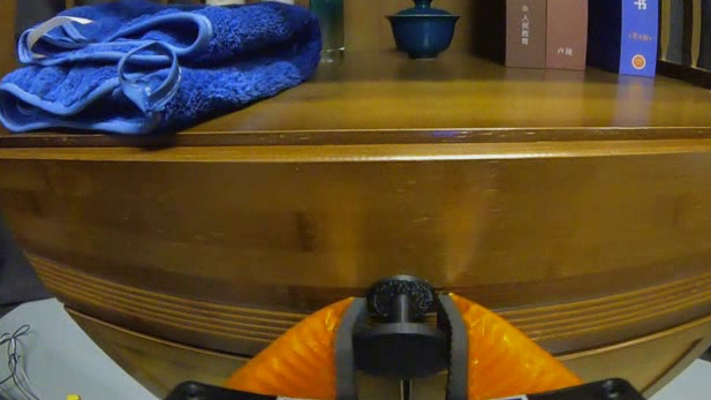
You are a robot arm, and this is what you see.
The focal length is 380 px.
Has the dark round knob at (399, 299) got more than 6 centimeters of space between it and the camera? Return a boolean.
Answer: true
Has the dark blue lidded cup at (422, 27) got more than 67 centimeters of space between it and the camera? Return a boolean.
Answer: false
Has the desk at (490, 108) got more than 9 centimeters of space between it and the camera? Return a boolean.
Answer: true
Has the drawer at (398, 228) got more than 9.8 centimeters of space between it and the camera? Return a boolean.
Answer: true
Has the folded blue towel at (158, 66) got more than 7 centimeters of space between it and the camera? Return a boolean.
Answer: true
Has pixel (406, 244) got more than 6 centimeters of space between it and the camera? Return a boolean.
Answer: true
